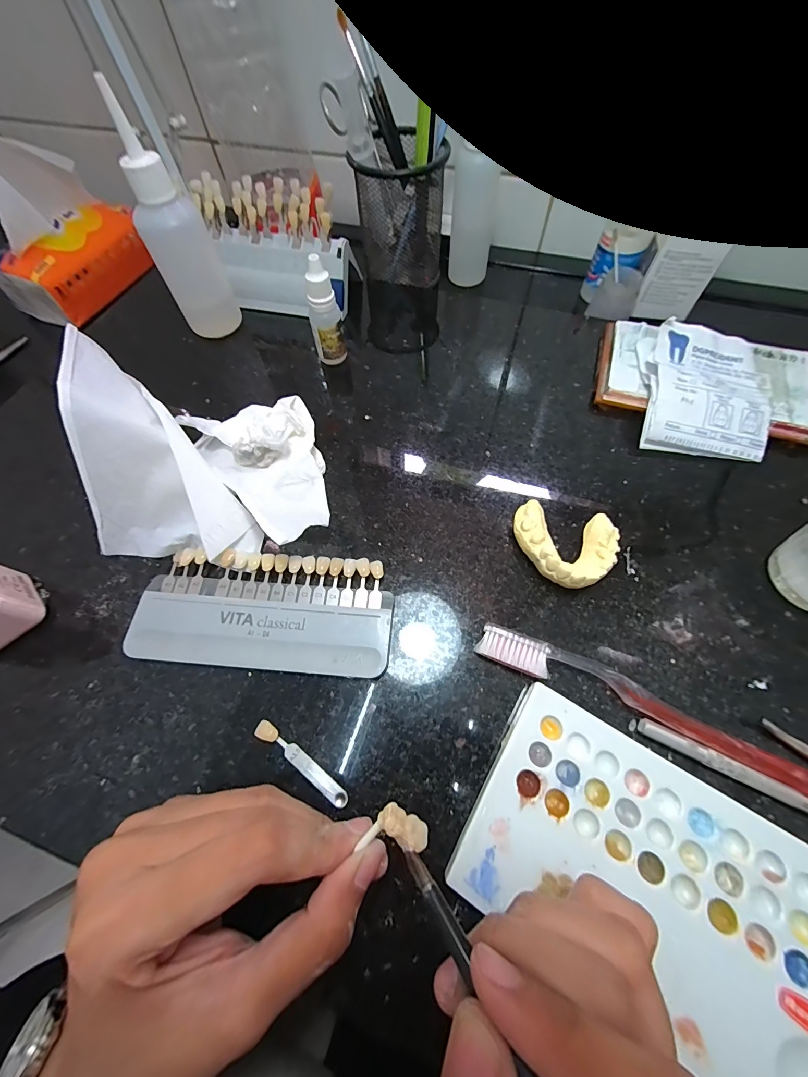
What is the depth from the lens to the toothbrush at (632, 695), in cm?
18.3
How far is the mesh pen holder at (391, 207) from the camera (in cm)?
35.8
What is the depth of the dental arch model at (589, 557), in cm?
22.1
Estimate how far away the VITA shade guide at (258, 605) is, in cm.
21.4
